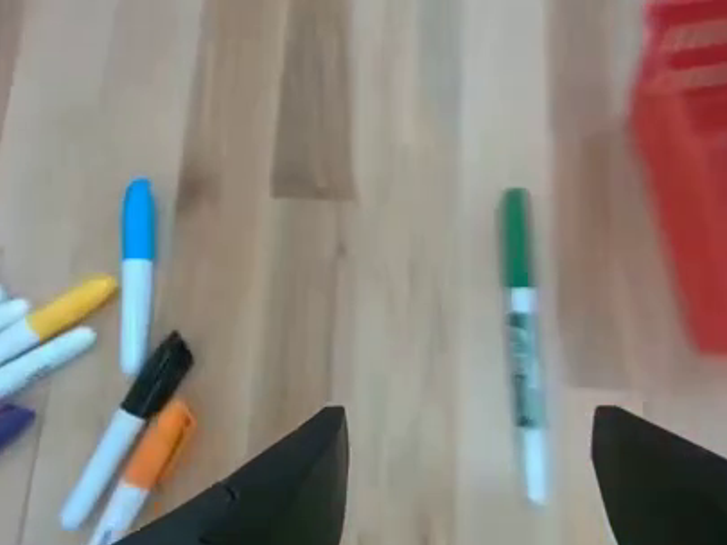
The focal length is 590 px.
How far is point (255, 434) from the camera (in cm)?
24.5
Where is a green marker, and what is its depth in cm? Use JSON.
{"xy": [514, 207], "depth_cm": 26.7}
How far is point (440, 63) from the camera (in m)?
0.288
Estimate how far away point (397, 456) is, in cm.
24.4
